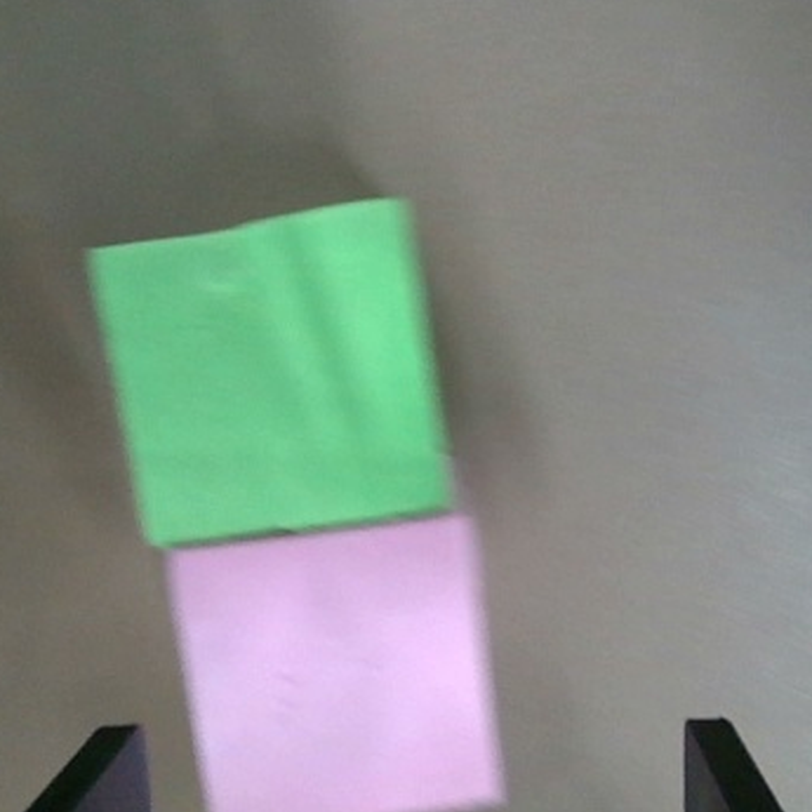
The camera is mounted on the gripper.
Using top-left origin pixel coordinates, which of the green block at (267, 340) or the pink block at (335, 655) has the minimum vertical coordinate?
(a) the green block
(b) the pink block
(a) the green block
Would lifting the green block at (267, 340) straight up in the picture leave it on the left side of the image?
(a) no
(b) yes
(b) yes
